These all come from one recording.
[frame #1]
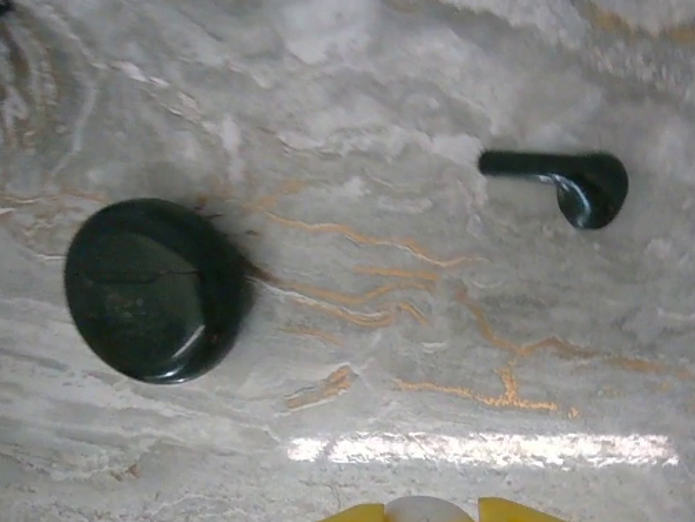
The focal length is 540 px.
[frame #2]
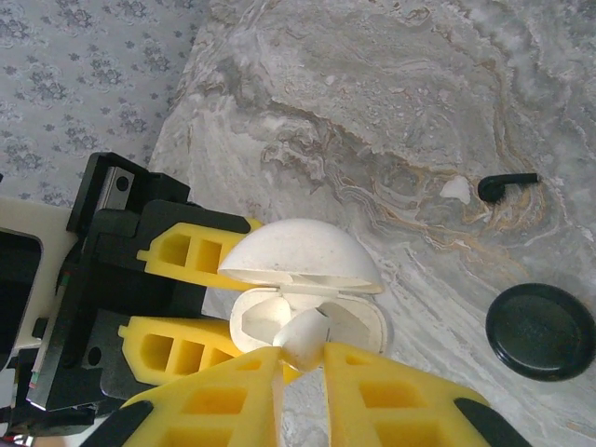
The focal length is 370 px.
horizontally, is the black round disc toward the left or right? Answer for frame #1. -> left
